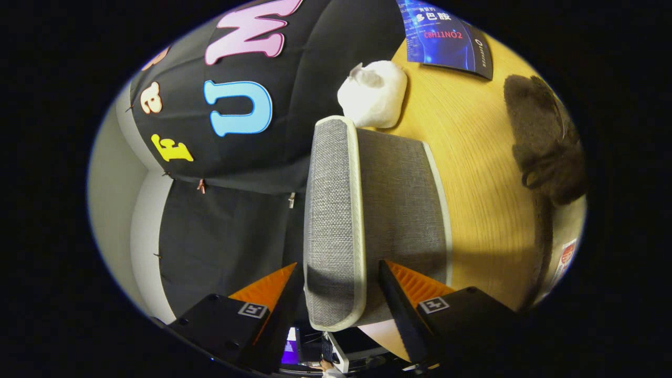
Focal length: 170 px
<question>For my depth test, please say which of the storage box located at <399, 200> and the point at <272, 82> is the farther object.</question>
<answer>point at <272, 82></answer>
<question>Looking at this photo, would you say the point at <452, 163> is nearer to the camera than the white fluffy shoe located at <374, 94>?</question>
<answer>Yes.</answer>
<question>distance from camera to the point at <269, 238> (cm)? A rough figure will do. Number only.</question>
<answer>97</answer>
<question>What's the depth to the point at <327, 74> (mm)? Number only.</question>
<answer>424</answer>
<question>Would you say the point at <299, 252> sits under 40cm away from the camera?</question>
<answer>No.</answer>
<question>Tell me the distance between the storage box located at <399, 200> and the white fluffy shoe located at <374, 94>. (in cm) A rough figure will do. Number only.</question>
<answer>22</answer>
